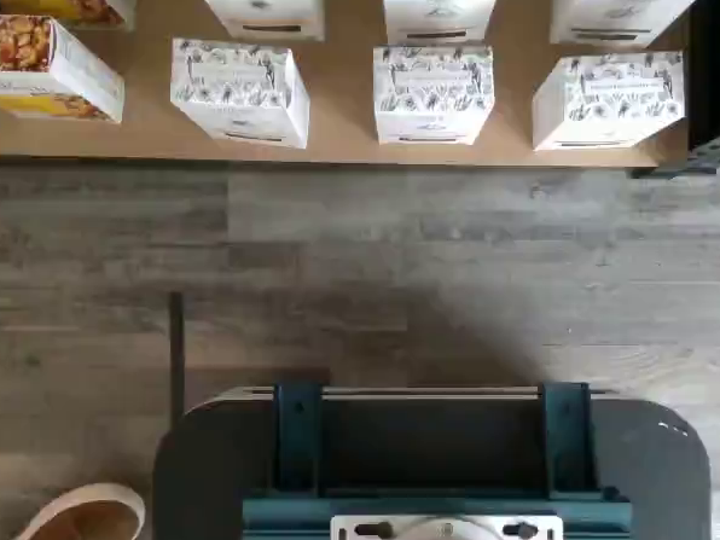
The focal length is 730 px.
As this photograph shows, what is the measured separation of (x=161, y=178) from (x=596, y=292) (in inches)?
24.50

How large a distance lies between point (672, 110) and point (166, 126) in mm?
606

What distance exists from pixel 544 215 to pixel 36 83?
64.2 centimetres

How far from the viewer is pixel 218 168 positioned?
1.03m

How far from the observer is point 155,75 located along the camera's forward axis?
957mm

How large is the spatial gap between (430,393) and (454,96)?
303mm

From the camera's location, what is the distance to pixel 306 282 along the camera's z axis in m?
1.01

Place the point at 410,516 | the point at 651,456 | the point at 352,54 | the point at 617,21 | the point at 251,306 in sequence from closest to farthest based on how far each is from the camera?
the point at 410,516
the point at 651,456
the point at 617,21
the point at 352,54
the point at 251,306

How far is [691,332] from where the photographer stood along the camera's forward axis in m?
0.98

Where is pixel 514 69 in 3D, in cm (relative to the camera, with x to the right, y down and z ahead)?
(19.7, -25.5, 93.4)

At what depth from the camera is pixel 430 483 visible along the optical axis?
0.65 metres

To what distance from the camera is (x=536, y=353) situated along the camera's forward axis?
0.99m

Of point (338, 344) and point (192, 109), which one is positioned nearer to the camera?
point (192, 109)

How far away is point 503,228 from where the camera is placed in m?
1.00

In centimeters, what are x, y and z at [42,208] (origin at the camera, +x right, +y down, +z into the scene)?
(-44.2, -8.5, 103.7)

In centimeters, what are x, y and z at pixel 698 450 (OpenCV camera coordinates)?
(30.7, 16.3, 65.4)

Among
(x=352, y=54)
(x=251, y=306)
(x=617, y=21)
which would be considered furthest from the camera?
(x=251, y=306)

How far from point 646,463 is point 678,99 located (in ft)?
1.19

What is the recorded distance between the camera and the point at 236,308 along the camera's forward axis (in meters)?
1.02

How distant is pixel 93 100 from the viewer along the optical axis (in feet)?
2.84

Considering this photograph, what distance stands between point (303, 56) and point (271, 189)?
185mm

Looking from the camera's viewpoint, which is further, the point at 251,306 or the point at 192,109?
the point at 251,306

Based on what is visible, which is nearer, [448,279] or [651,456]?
[651,456]
